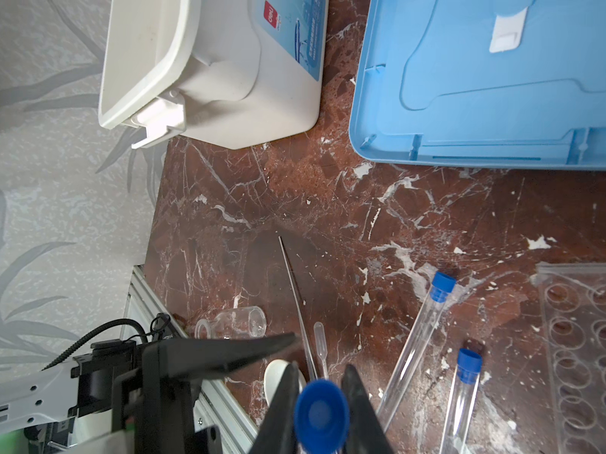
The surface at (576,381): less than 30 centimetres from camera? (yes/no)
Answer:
Yes
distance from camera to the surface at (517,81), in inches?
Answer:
It's 7 inches away.
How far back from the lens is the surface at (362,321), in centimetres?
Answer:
The surface at (362,321) sits about 25 centimetres away.
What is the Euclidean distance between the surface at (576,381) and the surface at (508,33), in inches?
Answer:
My estimate is 9 inches.
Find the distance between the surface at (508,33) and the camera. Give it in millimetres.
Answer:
Roughly 188 millimetres.
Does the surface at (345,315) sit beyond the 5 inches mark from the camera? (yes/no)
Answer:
Yes
